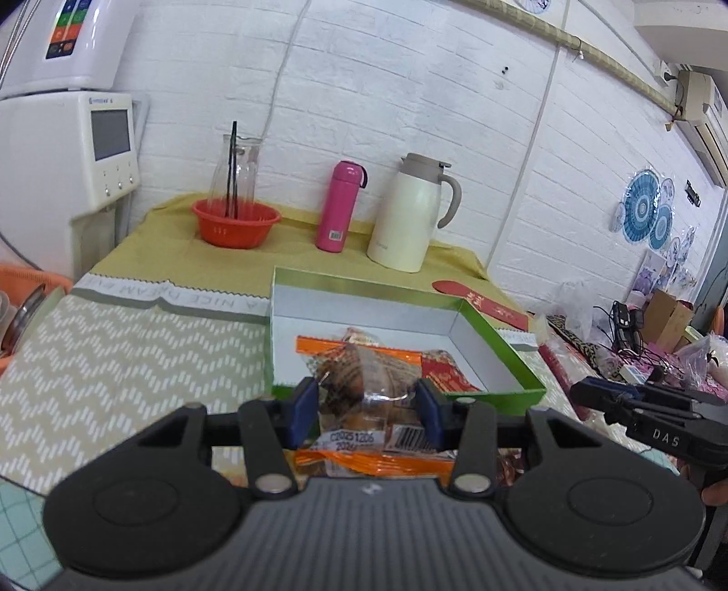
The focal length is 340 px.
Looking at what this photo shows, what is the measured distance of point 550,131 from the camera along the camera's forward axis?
0.79 meters

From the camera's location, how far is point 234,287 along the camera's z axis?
0.46 meters

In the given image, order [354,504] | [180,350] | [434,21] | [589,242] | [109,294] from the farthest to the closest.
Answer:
[589,242], [434,21], [109,294], [180,350], [354,504]

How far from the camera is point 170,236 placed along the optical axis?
0.56 m

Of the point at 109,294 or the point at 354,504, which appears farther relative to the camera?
the point at 109,294

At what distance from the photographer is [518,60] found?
677 mm

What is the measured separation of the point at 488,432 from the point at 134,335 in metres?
0.37

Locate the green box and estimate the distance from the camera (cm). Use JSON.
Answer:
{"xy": [501, 346], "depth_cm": 40.6}

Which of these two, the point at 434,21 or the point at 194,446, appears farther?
the point at 434,21

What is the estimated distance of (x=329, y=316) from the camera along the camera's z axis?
44.8 centimetres

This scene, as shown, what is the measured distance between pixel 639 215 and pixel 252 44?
1437mm

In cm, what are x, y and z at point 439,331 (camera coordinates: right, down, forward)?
(9.8, 4.5, 51.0)

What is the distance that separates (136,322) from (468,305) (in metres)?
0.44

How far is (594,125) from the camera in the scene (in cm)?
81.0

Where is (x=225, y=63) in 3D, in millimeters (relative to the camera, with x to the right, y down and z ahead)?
(-322, -513, 542)

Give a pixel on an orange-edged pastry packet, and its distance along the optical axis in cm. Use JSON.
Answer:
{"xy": [364, 396], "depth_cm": 13.4}

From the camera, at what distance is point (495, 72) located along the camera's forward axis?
0.69 meters

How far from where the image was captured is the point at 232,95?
58.5 cm

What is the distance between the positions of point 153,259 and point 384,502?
549mm
